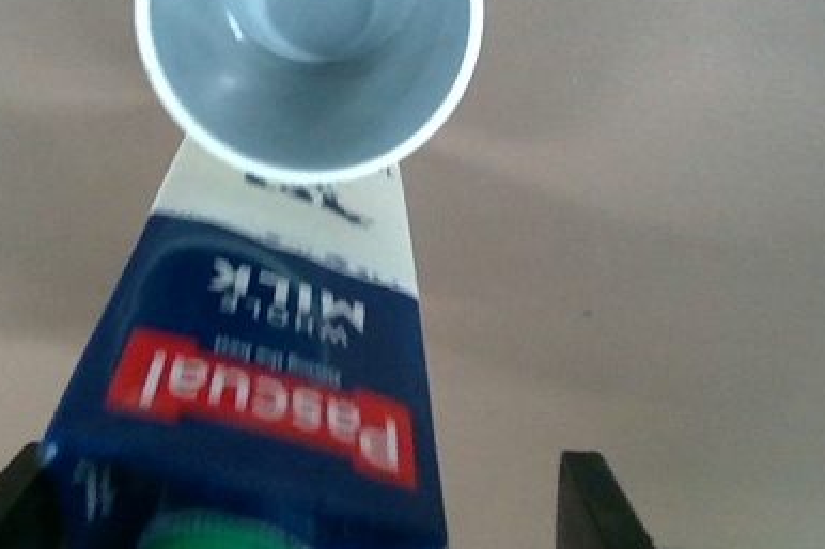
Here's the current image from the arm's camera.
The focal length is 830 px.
Describe the move, relative to the hand, that would put the fingertips at the milk at (257, 385).
=> 0.9 cm to the left; 2.8 cm up; 1.5 cm back
how far is the off-white cup at (310, 5) off the gripper centerline, left or right?
=> 1.0 cm to the left
In the camera's picture, would you move the gripper up or down to point at the off-white cup at (310, 5)?
=> up
